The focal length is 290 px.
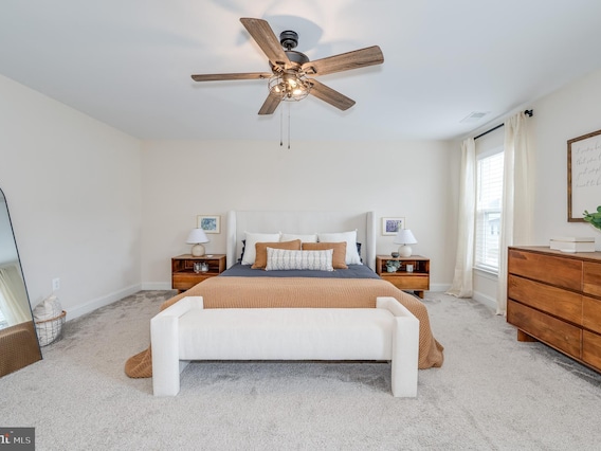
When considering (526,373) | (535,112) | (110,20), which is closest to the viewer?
(110,20)

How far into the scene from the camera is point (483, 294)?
4046 mm

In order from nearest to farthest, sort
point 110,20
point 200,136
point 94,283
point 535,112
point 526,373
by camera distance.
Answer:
point 110,20, point 526,373, point 535,112, point 94,283, point 200,136

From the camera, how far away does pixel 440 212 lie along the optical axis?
471 cm

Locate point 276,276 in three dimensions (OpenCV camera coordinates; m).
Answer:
(-0.25, 0.55, 3.13)

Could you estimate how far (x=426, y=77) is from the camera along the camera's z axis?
8.55 feet

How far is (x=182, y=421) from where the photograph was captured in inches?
67.1

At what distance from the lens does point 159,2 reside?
1.73 m

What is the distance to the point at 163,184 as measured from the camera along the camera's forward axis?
4723 millimetres

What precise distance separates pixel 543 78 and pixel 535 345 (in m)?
2.44

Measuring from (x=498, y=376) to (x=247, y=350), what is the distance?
188 cm

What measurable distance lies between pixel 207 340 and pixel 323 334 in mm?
768

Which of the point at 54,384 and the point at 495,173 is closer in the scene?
the point at 54,384

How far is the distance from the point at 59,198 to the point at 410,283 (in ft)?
14.8

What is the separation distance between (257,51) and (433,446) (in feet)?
8.99

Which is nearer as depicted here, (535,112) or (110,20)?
(110,20)

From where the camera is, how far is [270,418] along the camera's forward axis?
1.74 m

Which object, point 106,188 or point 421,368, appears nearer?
point 421,368

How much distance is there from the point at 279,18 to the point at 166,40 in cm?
85

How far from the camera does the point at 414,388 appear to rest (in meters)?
1.93

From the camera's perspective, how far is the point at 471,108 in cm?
332

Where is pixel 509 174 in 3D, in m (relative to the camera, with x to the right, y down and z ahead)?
(2.45, -0.60, 3.45)

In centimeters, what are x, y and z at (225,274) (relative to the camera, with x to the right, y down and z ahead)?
(-84, 56, 333)
